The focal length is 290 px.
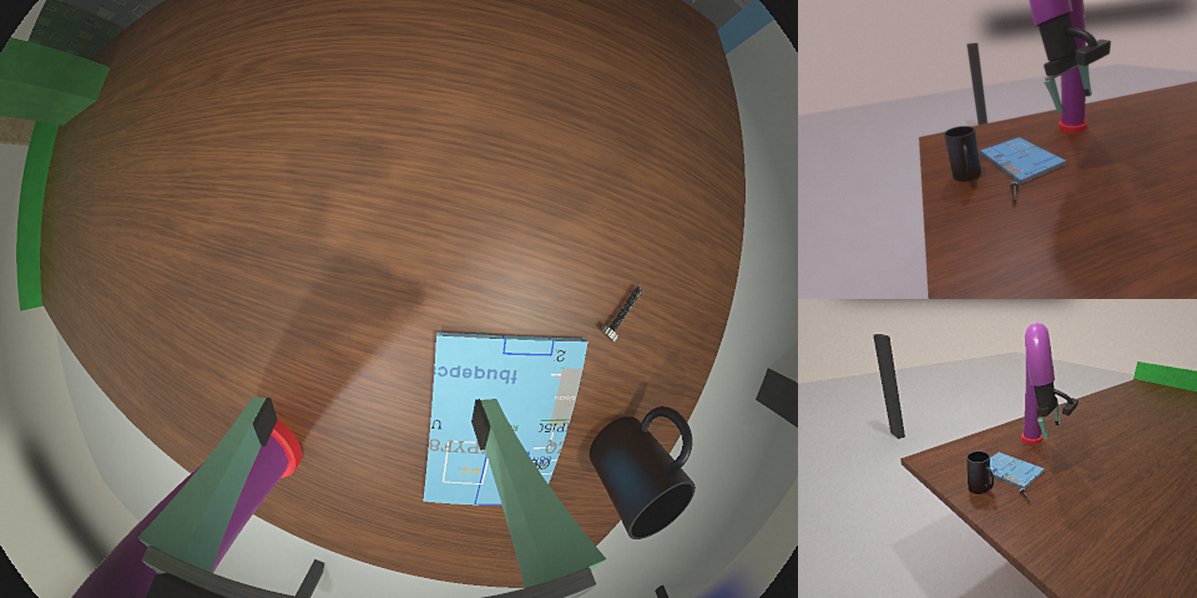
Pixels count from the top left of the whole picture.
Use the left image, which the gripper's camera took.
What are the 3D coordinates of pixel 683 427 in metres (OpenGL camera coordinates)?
(0.236, -0.107, -0.141)

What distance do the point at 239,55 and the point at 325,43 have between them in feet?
0.446

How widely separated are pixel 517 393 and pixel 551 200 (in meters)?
0.169

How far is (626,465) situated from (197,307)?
1.601 ft

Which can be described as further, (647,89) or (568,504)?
(568,504)

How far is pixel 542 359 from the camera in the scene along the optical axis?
224 mm

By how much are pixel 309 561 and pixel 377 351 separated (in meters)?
2.016

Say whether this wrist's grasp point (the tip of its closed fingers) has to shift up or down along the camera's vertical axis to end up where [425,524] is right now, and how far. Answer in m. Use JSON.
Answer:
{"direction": "down", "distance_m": 0.241}

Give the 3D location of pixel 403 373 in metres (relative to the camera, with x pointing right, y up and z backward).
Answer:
(0.004, -0.069, -0.262)

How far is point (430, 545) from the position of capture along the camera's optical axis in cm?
29.7

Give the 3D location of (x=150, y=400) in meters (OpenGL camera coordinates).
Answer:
(-0.449, -0.183, -0.369)

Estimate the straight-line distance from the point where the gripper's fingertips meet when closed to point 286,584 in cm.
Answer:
287.2

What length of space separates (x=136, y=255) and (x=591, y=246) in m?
0.587

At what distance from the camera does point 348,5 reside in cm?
21.0

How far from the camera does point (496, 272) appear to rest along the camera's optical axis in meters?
0.233

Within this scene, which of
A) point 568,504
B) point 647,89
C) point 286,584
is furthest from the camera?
point 286,584

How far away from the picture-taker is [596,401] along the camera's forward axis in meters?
0.230

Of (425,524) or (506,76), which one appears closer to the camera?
(506,76)

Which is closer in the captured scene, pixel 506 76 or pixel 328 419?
pixel 506 76

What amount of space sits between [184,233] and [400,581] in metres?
2.000

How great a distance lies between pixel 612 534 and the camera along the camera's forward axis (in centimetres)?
87.6

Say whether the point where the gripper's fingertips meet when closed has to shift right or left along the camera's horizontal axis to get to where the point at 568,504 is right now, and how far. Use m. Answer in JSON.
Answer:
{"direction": "right", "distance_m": 0.217}

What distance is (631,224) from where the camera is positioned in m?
0.200

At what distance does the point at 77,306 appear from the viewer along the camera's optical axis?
414 mm

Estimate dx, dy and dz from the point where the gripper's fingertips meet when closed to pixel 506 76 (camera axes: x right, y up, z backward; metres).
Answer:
(0.109, 0.249, -0.094)

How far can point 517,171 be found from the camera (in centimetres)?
21.5

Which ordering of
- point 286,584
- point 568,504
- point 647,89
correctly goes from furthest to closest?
point 286,584 → point 568,504 → point 647,89
